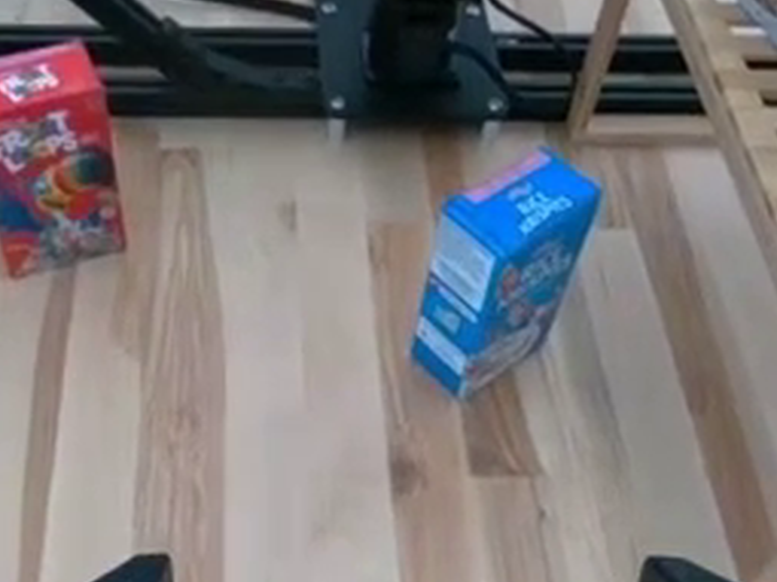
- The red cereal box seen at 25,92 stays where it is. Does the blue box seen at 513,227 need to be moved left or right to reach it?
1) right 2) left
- 2)
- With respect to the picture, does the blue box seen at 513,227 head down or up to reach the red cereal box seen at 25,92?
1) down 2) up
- 2)
